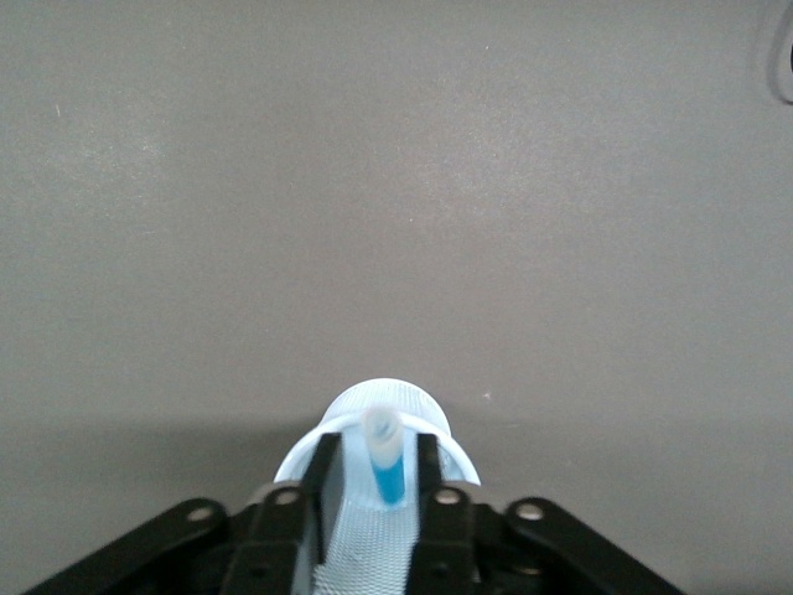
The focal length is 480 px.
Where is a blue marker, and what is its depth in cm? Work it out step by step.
Pixel: (384, 430)
Opposite edges: (369, 456), (401, 455)
Apparent size = √((401 - 369)² + (456 - 455)²) = 32 px
True size ≈ 1.4 cm
Depth = focal length × true size / apparent size = 480 × 1.4 / 32 = 21.0 cm
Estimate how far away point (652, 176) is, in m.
0.298
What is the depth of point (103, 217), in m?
0.283
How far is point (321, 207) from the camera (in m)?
0.289
